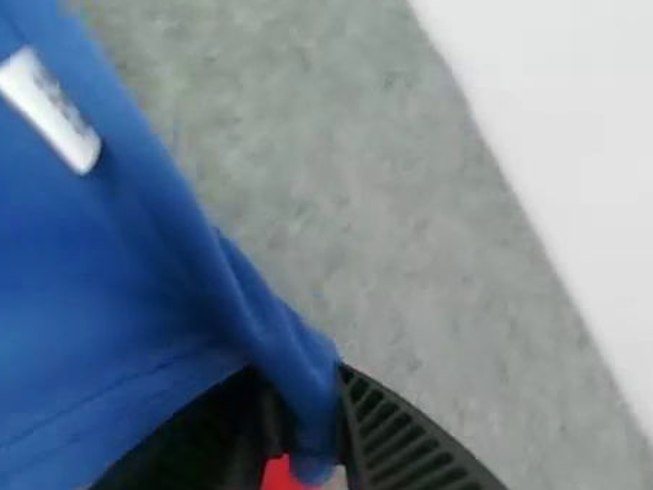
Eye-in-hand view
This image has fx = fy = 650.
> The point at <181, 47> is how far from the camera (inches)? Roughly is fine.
Roughly 11 inches
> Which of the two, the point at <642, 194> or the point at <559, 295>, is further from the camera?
The point at <559, 295>
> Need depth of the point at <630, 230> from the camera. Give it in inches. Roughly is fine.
Roughly 16 inches
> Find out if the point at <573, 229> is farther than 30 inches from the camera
No
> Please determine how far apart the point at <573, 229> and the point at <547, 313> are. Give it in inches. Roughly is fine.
Roughly 3 inches
